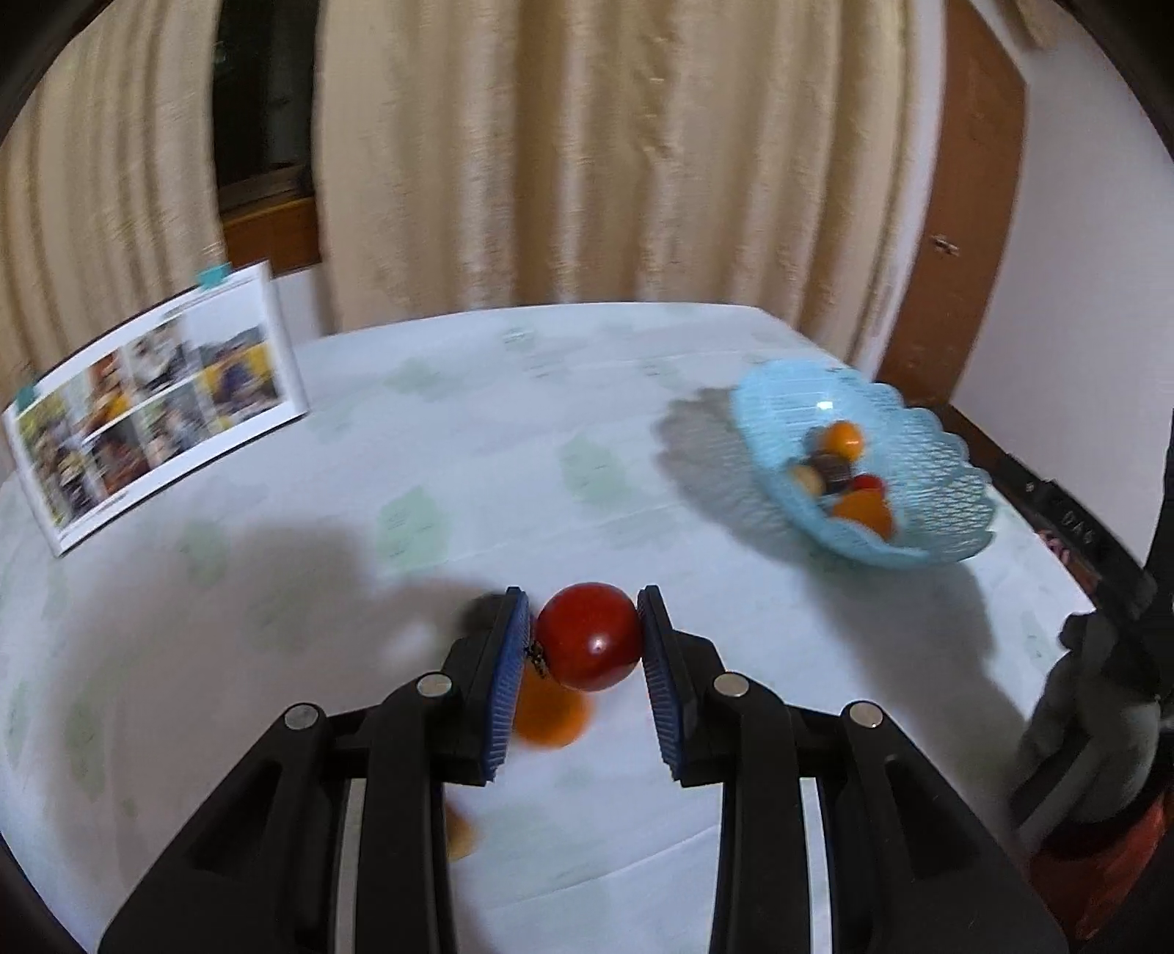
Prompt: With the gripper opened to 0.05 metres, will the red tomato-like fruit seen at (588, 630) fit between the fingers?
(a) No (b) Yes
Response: b

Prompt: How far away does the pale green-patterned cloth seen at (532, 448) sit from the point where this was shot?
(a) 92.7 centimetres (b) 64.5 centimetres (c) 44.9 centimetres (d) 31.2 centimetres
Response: d

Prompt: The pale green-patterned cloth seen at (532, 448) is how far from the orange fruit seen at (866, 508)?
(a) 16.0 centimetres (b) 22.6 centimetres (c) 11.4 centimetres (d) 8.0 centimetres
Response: b

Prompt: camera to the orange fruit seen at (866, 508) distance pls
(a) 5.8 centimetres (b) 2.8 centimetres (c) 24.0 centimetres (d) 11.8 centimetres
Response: c

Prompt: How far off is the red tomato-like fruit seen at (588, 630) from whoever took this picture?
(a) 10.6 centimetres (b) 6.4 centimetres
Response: a

